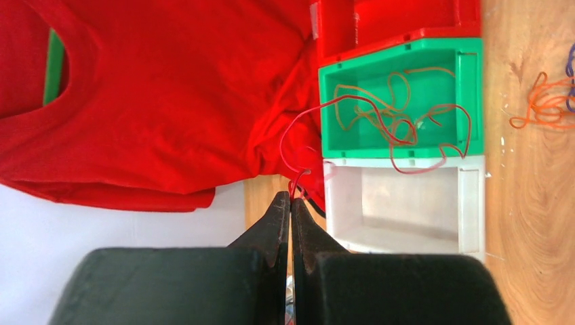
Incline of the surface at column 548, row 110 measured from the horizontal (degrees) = 1
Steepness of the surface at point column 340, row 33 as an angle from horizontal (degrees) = 88
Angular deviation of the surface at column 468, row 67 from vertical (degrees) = 46
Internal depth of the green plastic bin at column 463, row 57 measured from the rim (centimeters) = 7.5
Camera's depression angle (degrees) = 43
